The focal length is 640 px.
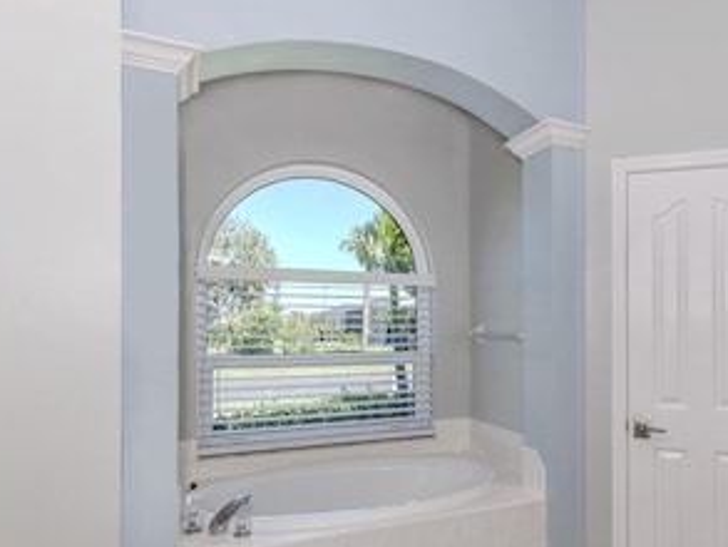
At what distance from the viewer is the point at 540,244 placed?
2804 millimetres

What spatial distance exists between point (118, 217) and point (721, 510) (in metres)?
2.44

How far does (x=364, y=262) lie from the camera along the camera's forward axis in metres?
4.04

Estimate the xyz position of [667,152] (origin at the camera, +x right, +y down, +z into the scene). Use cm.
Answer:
(131, -51, 262)

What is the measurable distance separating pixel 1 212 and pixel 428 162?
268 centimetres

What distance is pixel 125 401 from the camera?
210 cm

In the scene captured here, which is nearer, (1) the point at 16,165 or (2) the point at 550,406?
(1) the point at 16,165

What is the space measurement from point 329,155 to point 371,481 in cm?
192

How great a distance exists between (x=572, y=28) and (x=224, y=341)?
2.39m

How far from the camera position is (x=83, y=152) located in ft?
6.86

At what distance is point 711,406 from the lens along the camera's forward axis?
93.2 inches

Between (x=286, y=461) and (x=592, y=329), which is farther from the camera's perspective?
(x=286, y=461)

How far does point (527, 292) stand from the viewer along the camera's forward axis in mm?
2817

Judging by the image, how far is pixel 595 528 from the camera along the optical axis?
258 cm

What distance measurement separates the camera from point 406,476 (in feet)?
12.0

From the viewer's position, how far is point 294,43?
8.26 ft

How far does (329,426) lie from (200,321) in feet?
3.04

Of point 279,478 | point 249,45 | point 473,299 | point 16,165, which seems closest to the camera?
point 16,165

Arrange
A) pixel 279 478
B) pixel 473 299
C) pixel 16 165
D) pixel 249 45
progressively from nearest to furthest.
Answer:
pixel 16 165 → pixel 249 45 → pixel 279 478 → pixel 473 299

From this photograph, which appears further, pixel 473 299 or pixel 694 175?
pixel 473 299

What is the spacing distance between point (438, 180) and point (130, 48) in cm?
230

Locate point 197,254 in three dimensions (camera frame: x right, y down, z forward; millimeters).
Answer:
(-829, -65, 3690)

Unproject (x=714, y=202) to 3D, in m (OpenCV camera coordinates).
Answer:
(1.46, -0.30, 2.47)
